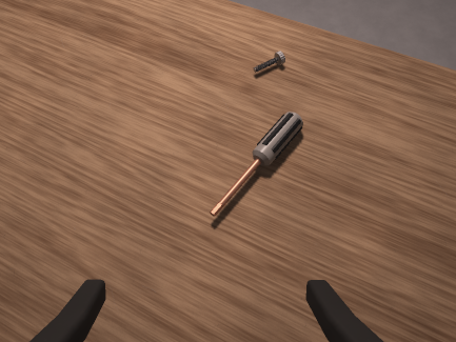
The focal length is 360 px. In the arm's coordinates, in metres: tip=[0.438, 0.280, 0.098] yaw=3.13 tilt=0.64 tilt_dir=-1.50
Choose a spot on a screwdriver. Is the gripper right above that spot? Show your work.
Screwdriver: at (266, 152)
Spot straight below the gripper: (212, 308)
Gap right in the picture ≈ 0.043 m
Gap up in the picture ≈ 0.112 m
Picture right, in the arm's axes = (cos(yaw), sin(yaw)) = (cos(3.13), sin(3.13)) = (-1.000, 0.012)
Picture up, in the arm's axes = (-sin(yaw), cos(yaw)) = (-0.012, -1.000)
Move = gap right * picture right + gap up * picture up = 0.043 * (-1.000, 0.012) + 0.112 * (-0.012, -1.000) = (-0.044, -0.111) m
Target = tip + move = (0.438, 0.280) + (-0.044, -0.111) = (0.394, 0.169) m
Length of the move = sqrt((-0.044)^2 + (-0.111)^2) = 0.119 m
Lined up (within 0.02 m)? 0.119 >= 0.02, so no
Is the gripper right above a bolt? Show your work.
Bolt: at (277, 60)
Spot straight below the gripper: (212, 308)
Gap right in the picture ≈ 0.061 m
Gap up in the picture ≈ 0.212 m
Picture right, in the arm's axes = (cos(yaw), sin(yaw)) = (cos(3.13), sin(3.13)) = (-1.000, 0.012)
Picture up, in the arm's axes = (-sin(yaw), cos(yaw)) = (-0.012, -1.000)
Move = gap right * picture right + gap up * picture up = 0.061 * (-1.000, 0.012) + 0.212 * (-0.012, -1.000) = (-0.064, -0.211) m
Target = tip + move = (0.438, 0.280) + (-0.064, -0.211) = (0.374, 0.069) m
Length of the move = sqrt((-0.064)^2 + (-0.211)^2) = 0.220 m
Lined up (within 0.02 m)? 0.220 >= 0.02, so no
